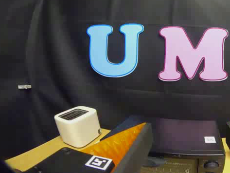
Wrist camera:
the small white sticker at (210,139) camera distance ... 36.4 centimetres
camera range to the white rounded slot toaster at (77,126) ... 67.3 centimetres
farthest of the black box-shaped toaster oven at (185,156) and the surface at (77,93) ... The surface at (77,93)
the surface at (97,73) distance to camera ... 89.6 centimetres
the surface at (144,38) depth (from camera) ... 77.8 centimetres
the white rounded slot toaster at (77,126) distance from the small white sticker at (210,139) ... 52.0 centimetres
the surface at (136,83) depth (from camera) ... 83.3 centimetres
